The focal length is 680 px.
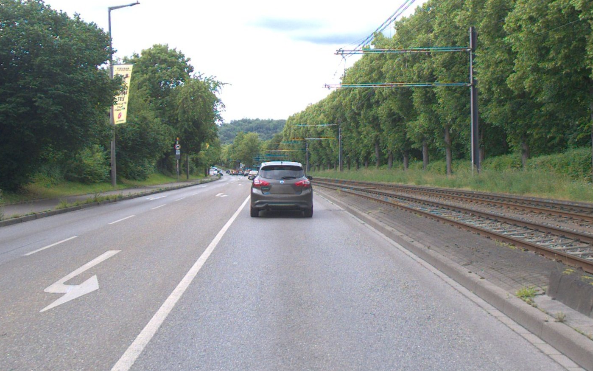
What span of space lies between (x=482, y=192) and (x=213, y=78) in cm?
5224

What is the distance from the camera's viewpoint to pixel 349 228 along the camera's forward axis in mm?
15835

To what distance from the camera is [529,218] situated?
690 inches

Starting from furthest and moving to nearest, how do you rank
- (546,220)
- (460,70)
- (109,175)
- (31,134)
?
(460,70), (109,175), (31,134), (546,220)

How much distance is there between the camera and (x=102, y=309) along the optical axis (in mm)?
7029

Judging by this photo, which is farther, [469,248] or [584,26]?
[584,26]

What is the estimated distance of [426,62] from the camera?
5032 centimetres

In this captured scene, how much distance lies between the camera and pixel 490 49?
123 feet

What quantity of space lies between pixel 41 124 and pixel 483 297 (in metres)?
22.4

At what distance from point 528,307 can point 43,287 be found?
556 cm

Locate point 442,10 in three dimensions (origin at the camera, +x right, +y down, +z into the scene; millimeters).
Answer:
(9779, -11159, 45503)

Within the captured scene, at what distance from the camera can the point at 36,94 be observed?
84.8 feet

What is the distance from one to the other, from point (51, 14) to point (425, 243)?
22050 millimetres

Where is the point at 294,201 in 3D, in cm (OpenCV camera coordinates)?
(-6, 40, 1839)

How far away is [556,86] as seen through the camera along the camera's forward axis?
1197 inches

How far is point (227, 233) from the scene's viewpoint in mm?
14305

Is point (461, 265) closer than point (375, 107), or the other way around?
point (461, 265)

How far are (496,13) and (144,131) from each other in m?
25.4

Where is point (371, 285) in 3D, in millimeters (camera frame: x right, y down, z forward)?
(935, 1183, 8540)

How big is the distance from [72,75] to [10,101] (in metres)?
2.47

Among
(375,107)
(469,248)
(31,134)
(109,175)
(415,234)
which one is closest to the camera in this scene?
(469,248)

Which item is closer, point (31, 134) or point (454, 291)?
point (454, 291)

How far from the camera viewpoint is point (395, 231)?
45.8 feet
